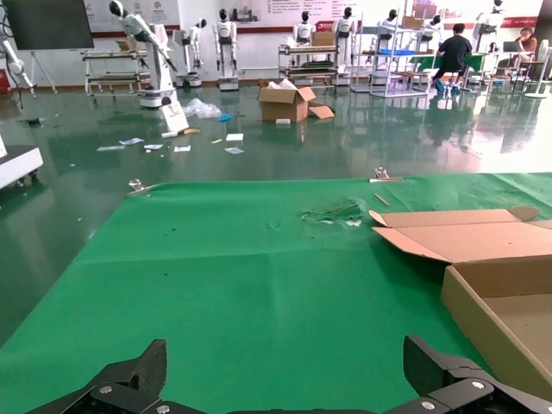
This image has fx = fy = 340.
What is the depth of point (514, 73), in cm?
509.5
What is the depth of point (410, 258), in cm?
50.5
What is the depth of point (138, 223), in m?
0.63
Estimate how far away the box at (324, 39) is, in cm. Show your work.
Real size ~ 31.9 cm
Endpoints: (313, 39), (335, 39)
Size in pixels = 335 - 313 = 22 px
Distance from the camera = focal length * real size / size in pixels = 340 * 31.9 / 22 = 493.0 cm
